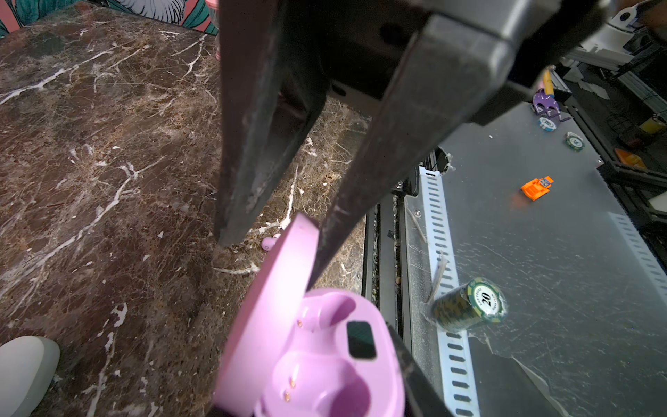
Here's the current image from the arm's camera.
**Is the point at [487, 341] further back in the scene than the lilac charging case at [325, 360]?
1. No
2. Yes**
2. Yes

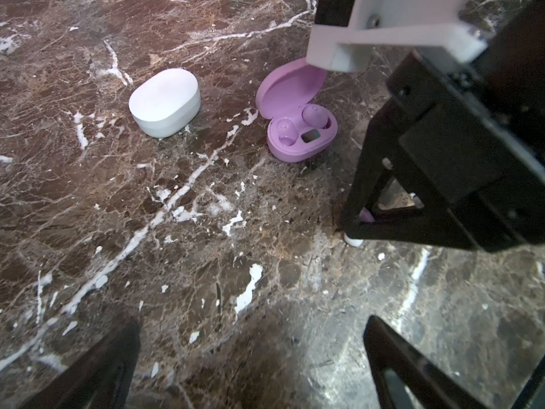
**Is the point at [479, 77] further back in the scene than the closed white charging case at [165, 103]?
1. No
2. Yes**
1. No

